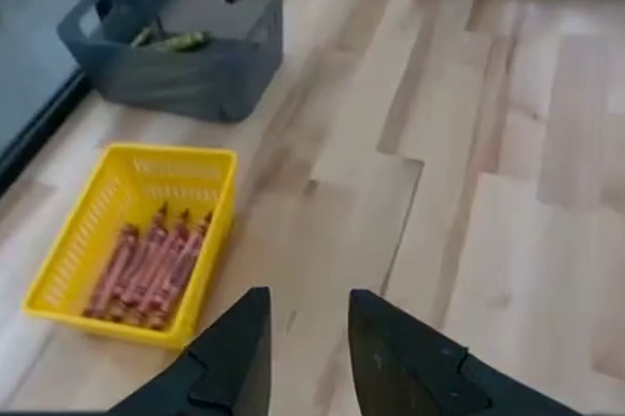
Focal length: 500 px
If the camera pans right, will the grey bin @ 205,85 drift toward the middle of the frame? no
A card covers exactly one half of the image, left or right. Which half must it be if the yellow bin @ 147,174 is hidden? left
